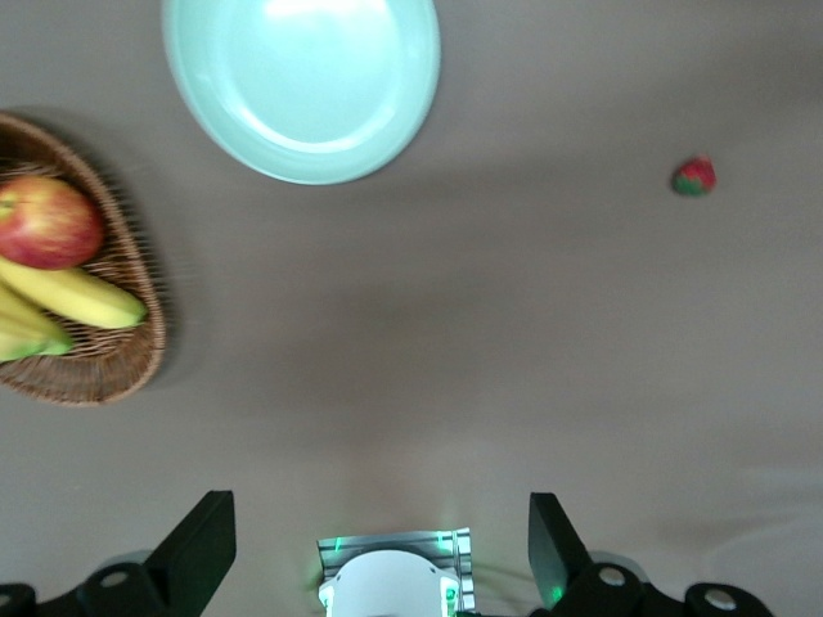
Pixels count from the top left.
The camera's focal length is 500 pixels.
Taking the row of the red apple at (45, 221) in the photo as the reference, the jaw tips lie below it.
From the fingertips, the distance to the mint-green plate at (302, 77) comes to 34.8 cm.
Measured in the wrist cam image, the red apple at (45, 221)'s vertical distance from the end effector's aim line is 11.4 cm up.
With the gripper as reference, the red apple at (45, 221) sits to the left.
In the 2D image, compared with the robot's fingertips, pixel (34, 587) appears lower.
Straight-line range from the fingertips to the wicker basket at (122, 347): 43.5 cm.
